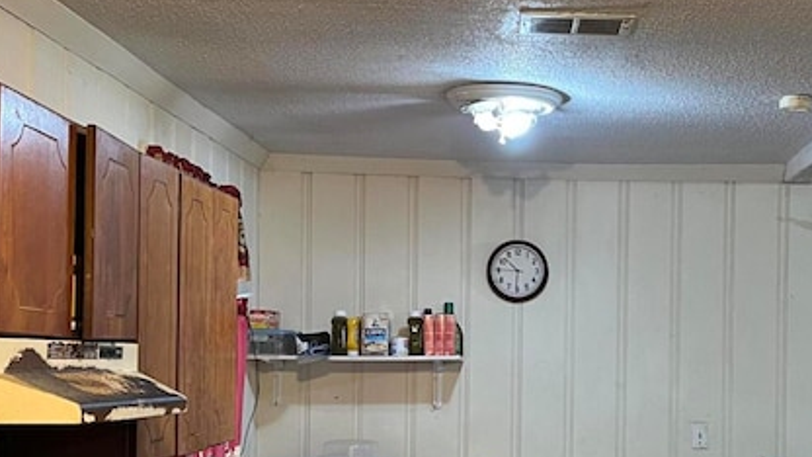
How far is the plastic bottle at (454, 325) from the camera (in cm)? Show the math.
Opposite edges: (450, 300), (456, 357)
Actual size ≈ 23.4 cm
Size in the image = √((456 - 450)² + (357 - 300)²) = 57 px
Focal length ≈ 1070 px
Depth = focal length · actual size / size in the image = 1070 · 23.4 / 57 = 439.3 cm
